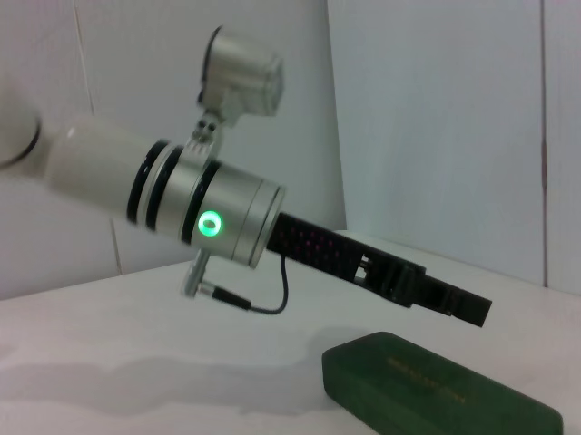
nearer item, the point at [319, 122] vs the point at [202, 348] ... point at [202, 348]
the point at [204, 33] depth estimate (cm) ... 75.9
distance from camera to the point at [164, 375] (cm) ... 46.3
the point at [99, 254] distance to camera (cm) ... 74.1
